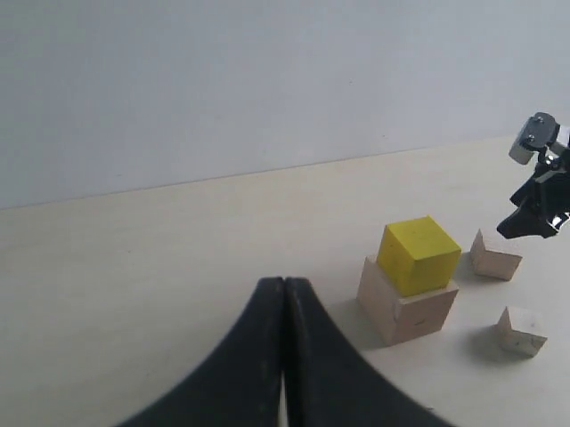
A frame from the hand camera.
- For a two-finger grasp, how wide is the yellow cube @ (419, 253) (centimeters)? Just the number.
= 9.2
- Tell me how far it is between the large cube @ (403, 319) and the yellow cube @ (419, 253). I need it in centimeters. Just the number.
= 9.0
